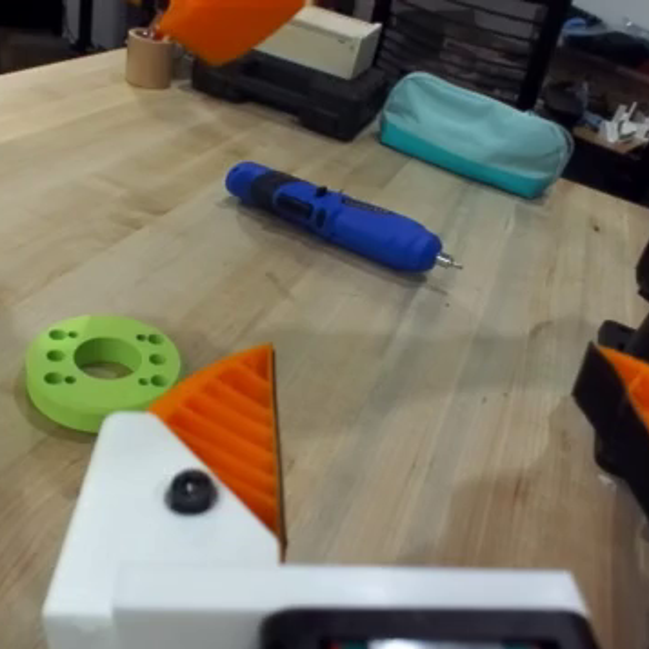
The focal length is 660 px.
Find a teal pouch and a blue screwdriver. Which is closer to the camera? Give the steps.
Teal pouch: pixel (471, 126), depth ≈ 81.2 cm
Blue screwdriver: pixel (333, 215), depth ≈ 57.8 cm
Compare the depths: 57.8 < 81.2
Closer: blue screwdriver
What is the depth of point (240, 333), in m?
0.464
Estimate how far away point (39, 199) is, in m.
0.558
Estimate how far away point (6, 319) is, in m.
0.423
